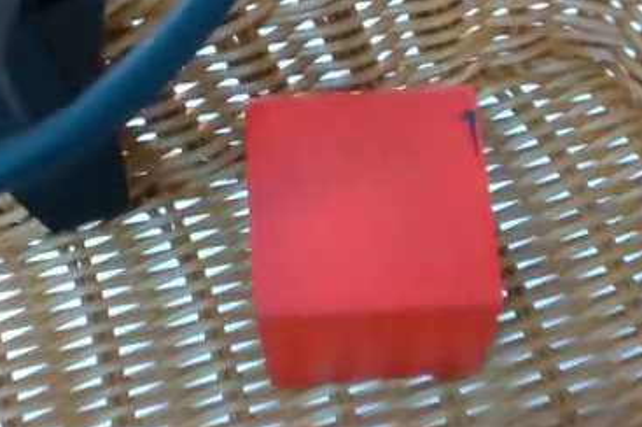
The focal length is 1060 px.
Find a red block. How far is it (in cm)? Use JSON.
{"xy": [373, 228], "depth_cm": 23.4}
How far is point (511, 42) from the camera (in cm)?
32.7
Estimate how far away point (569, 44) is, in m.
0.330
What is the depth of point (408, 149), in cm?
24.1
